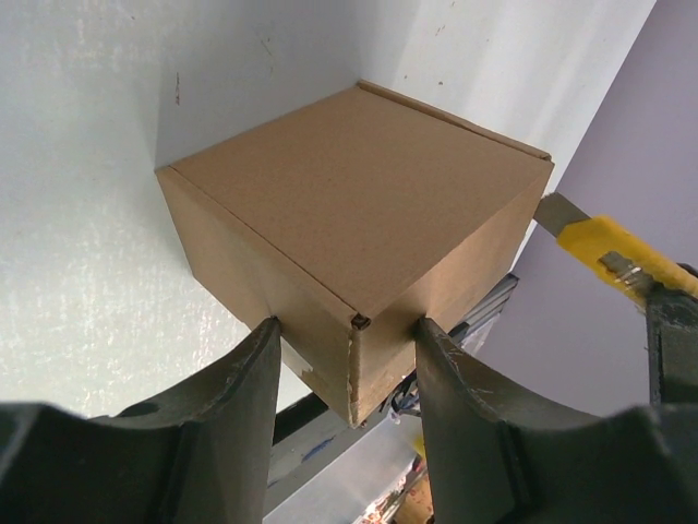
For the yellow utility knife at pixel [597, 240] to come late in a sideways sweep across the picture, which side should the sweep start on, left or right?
left

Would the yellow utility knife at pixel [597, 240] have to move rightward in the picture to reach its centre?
no

